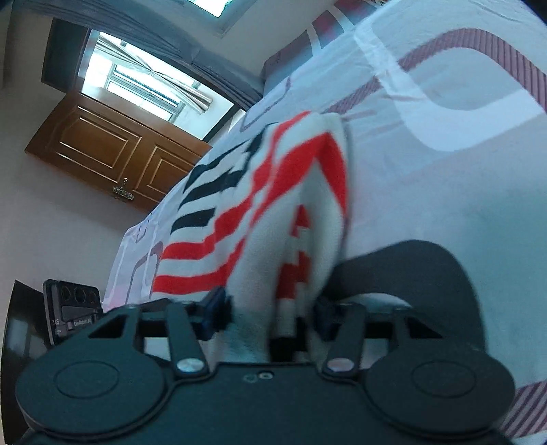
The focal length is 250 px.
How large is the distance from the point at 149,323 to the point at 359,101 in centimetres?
20.9

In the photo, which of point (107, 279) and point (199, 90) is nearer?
point (107, 279)

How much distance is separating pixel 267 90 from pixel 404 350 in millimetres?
1392

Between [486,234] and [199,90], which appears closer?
[486,234]

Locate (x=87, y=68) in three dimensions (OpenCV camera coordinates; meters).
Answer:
(-1.717, -1.571, 1.561)

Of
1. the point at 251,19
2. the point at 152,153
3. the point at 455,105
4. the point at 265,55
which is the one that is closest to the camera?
the point at 455,105

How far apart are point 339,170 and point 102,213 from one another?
2.084m

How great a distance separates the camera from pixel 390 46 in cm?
16.5

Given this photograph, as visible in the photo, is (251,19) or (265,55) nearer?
(251,19)

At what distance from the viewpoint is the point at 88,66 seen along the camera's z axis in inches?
61.76

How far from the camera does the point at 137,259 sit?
2.093 ft

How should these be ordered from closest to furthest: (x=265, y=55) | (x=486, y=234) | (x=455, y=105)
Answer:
1. (x=486, y=234)
2. (x=455, y=105)
3. (x=265, y=55)

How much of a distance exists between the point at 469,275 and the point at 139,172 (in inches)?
87.99

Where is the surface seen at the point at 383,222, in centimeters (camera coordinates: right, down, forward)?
(6.4, -0.7, 13.2)

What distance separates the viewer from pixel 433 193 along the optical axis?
11.2 cm

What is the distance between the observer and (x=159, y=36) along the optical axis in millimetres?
1183

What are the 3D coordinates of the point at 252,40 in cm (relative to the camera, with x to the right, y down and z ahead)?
(-10.5, -130.0, 134.6)

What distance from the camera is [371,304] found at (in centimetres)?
12.0

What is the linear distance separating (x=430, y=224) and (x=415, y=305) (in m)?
0.041

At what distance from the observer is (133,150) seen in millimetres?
1904

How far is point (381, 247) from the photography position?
128 mm

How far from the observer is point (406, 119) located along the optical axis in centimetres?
13.7

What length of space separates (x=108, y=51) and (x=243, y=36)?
99.91 inches
